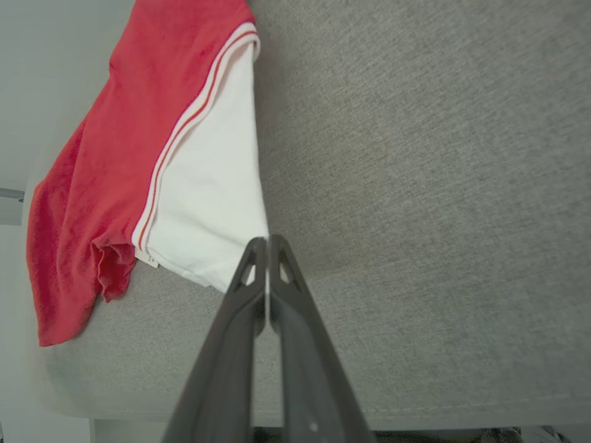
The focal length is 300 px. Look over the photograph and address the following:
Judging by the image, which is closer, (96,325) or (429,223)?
(429,223)

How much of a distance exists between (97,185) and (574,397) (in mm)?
312

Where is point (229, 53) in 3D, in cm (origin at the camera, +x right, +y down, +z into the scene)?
(-3.4, -8.7, 15.2)

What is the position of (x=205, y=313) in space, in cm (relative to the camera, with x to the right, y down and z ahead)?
(-6.0, 6.2, 19.8)

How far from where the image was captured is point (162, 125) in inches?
7.81

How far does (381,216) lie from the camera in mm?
144

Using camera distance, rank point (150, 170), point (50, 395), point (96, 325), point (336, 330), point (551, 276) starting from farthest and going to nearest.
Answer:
point (50, 395)
point (96, 325)
point (150, 170)
point (336, 330)
point (551, 276)

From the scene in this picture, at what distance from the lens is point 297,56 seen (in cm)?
16.9

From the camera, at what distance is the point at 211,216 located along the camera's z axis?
156 millimetres

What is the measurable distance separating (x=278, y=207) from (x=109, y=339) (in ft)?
0.742

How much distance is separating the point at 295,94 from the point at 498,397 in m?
0.165

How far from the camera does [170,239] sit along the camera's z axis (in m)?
0.179

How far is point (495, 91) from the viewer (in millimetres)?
124

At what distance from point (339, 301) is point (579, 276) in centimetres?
8.9

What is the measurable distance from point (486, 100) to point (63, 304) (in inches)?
15.72

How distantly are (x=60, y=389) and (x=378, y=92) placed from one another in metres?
0.457

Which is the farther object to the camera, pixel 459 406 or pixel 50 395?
pixel 50 395

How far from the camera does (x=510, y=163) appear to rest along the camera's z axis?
0.400ft

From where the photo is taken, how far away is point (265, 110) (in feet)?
0.581

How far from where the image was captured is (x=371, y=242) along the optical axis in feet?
0.480

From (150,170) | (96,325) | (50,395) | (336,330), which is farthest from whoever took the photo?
(50,395)

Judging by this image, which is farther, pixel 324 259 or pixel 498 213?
pixel 324 259

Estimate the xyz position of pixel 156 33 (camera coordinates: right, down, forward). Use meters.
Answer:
(-0.095, -0.129, 0.194)
